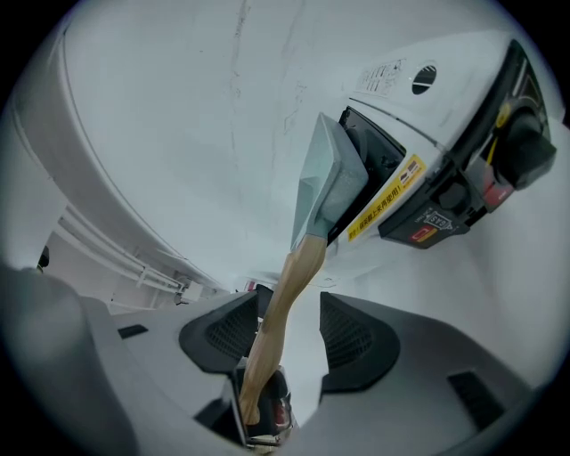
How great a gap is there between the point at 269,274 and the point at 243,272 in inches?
16.24

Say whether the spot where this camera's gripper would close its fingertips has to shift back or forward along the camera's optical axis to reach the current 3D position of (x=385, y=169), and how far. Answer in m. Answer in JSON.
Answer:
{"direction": "back", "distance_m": 0.020}

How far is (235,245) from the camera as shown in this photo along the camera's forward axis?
0.867 metres

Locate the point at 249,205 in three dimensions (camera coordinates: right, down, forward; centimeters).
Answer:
(-14.7, -8.9, 50.6)

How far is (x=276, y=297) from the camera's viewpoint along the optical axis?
0.349ft

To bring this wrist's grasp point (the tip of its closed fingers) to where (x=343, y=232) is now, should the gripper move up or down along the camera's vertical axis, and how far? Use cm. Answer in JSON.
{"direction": "up", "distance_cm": 4.9}

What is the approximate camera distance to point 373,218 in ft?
0.286

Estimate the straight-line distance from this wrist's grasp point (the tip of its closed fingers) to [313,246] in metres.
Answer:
0.051

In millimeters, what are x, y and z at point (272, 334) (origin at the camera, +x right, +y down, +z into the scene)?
(-12, 83, 90)

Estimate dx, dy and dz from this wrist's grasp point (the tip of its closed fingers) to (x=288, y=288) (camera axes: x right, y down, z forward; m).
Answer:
(0.007, -0.003, 0.001)

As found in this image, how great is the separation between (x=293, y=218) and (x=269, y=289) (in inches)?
36.73

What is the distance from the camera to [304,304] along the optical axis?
0.454 m

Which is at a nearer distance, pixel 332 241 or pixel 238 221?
pixel 332 241

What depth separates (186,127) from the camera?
0.274 metres

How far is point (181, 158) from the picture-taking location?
36.1 cm

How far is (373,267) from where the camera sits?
14.3 centimetres

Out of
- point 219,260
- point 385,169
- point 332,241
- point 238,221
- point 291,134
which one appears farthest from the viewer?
point 219,260

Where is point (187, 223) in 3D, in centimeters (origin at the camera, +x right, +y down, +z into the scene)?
(-64.8, -2.8, 75.5)

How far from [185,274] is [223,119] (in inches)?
179.29

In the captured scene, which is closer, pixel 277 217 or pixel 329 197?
pixel 329 197

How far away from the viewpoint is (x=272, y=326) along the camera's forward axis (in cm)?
9.3

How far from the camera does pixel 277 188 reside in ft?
1.365

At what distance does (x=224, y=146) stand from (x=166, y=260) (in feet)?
11.405

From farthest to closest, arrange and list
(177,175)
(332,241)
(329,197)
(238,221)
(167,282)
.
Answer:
(167,282), (238,221), (177,175), (332,241), (329,197)

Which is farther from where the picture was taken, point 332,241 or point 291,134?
point 291,134

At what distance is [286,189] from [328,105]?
0.832ft

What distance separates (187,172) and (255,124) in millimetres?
331
